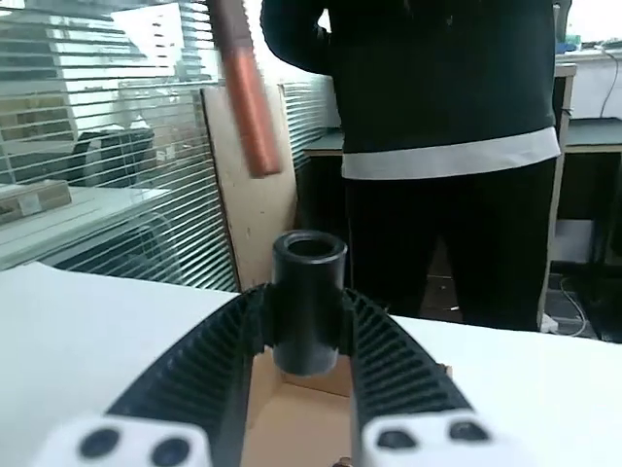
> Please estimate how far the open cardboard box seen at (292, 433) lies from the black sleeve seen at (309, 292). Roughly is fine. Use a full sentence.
As the crow flies, the open cardboard box seen at (292, 433) to the black sleeve seen at (309, 292) is 11 inches.
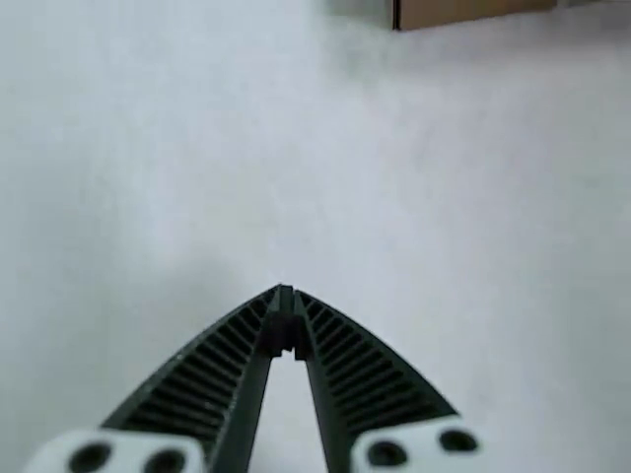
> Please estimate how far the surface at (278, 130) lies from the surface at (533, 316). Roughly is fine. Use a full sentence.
As the crow flies, the surface at (278, 130) to the surface at (533, 316) is 5 inches.
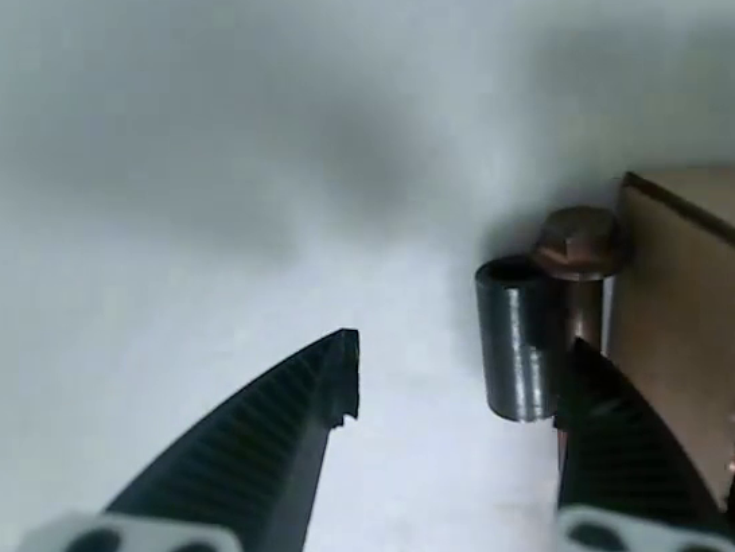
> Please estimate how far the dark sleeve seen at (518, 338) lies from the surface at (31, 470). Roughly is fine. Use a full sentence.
As the crow flies, the dark sleeve seen at (518, 338) to the surface at (31, 470) is 5 inches.
